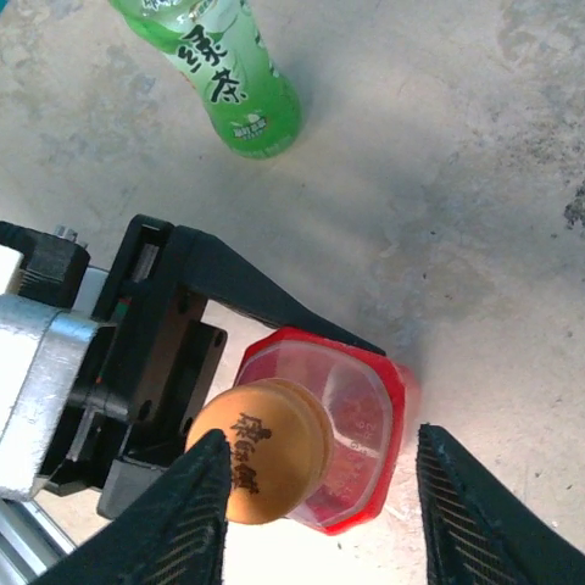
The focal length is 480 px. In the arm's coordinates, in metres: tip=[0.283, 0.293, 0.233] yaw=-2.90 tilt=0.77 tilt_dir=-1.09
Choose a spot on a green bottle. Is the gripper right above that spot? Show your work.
Green bottle: pixel (210, 37)
Spot straight below the gripper: (366, 439)
Offset right in the image: about -0.083 m
Offset up in the image: about 0.204 m
Image right, in the arm's axes = (cos(yaw), sin(yaw)) = (cos(-2.90), sin(-2.90)) = (-0.971, -0.239)
Image up, in the arm's axes = (-sin(yaw), cos(yaw)) = (0.239, -0.971)
Move = offset right * image right + offset up * image up = -0.083 * (-0.971, -0.239) + 0.204 * (0.239, -0.971) = (0.129, -0.178) m
New position = tip + move = (0.283, 0.293) + (0.129, -0.178) = (0.412, 0.115) m
Length of the move = sqrt(0.129^2 + (-0.178)^2) = 0.220 m
Lined up (within 0.02 m)? 0.220 >= 0.02, so no
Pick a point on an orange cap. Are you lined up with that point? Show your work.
Orange cap: pixel (274, 425)
Spot straight below the gripper: (366, 439)
Offset right in the image: about -0.012 m
Offset up in the image: about 0.005 m
Image right, in the arm's axes = (cos(yaw), sin(yaw)) = (cos(-2.90), sin(-2.90)) = (-0.971, -0.239)
Image up, in the arm's axes = (-sin(yaw), cos(yaw)) = (0.239, -0.971)
Move = offset right * image right + offset up * image up = -0.012 * (-0.971, -0.239) + 0.005 * (0.239, -0.971) = (0.013, -0.002) m
New position = tip + move = (0.283, 0.293) + (0.013, -0.002) = (0.296, 0.291) m
Length of the move = sqrt(0.013^2 + (-0.002)^2) = 0.013 m
Lined up (within 0.02 m)? 0.013 < 0.02, so yes
